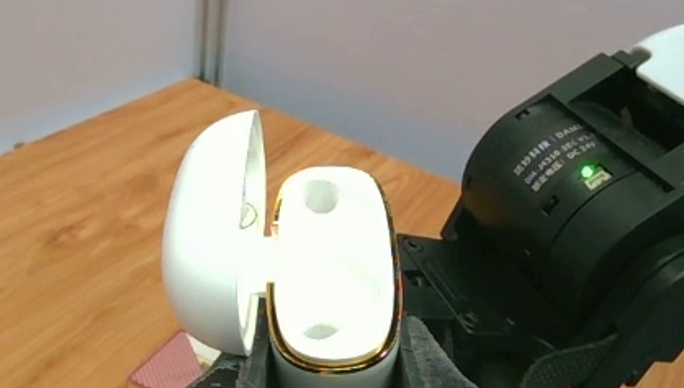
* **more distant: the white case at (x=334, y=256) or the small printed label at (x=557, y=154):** small printed label
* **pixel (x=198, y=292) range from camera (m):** 0.107
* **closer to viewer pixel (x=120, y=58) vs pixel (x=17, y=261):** pixel (x=17, y=261)
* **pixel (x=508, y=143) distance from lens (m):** 0.231
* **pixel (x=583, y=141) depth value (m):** 0.218
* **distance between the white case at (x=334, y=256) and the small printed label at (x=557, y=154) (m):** 0.117
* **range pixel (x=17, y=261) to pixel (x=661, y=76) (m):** 0.537
